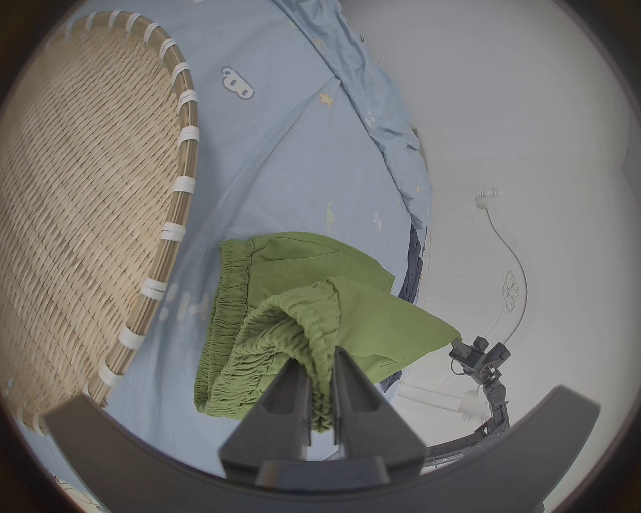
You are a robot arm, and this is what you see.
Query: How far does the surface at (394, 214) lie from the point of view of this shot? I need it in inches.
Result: about 21.6 in
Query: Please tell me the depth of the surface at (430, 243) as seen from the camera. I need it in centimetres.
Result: about 104.7 cm
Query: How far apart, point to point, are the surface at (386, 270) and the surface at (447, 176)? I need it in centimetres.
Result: about 135.6 cm
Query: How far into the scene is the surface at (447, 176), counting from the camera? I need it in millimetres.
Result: about 1188 mm
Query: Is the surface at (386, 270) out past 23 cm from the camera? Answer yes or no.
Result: yes
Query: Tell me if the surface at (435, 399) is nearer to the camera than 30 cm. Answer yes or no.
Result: no
